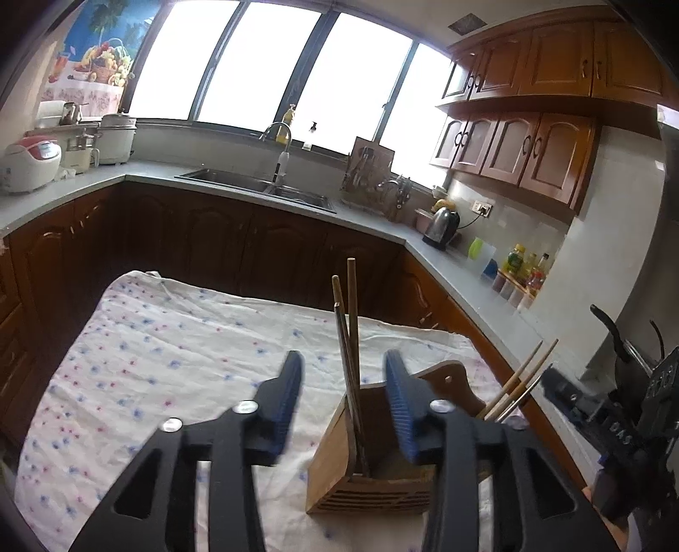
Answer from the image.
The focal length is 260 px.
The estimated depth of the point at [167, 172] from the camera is 39.5 in.
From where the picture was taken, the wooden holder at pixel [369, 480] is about 5.7 in away.
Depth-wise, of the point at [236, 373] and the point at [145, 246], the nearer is the point at [236, 373].
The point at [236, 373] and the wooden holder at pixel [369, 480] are 9.3 in apart.
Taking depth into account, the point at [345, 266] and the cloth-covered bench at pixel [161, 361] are 40.7 in apart.
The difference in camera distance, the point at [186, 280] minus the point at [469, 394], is 36.8 in.
